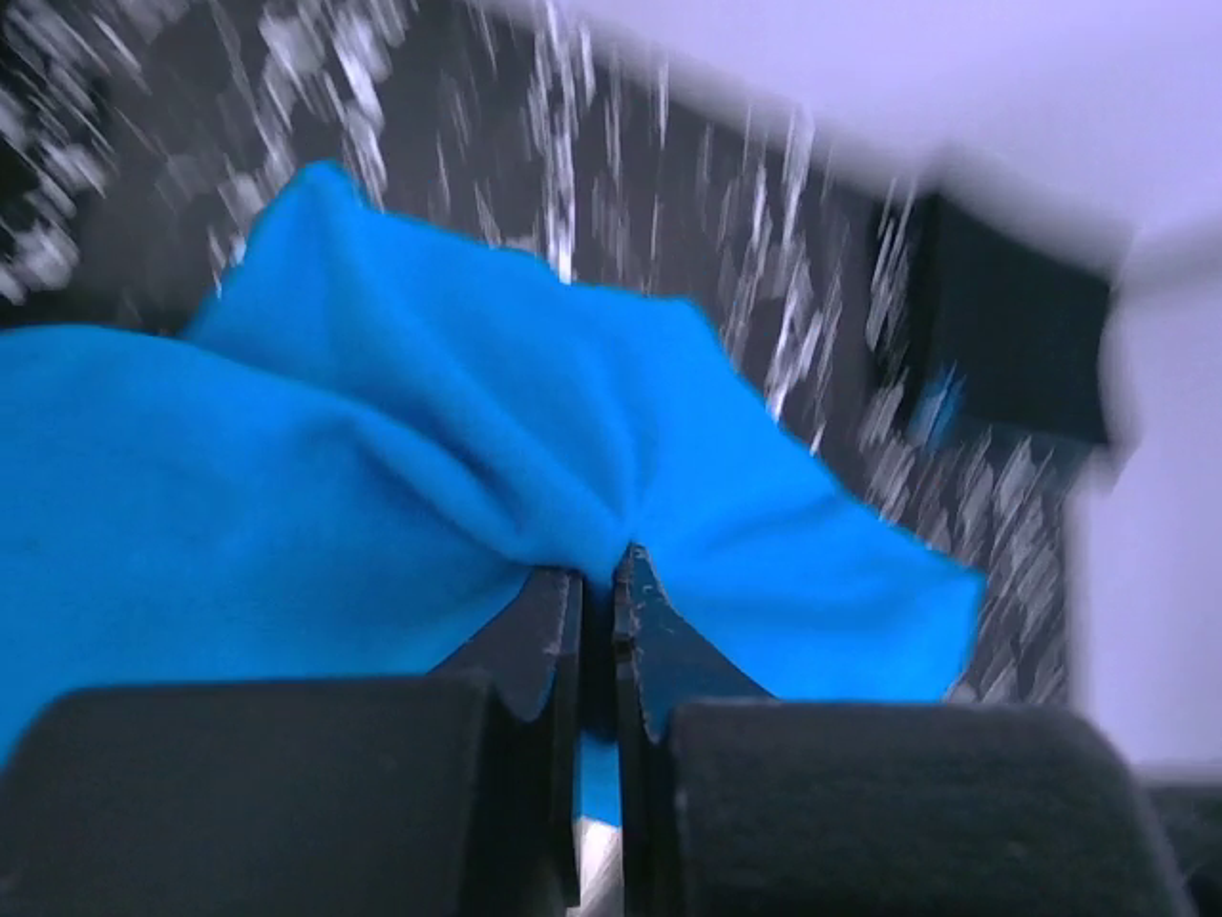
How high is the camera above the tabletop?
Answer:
44.5 cm
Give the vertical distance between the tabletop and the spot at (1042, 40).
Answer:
15.1 cm
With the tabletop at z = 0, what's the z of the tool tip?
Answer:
30.9 cm
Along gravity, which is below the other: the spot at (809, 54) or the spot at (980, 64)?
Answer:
the spot at (809, 54)
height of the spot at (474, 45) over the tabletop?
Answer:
0.0 cm
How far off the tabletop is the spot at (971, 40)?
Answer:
12.5 cm
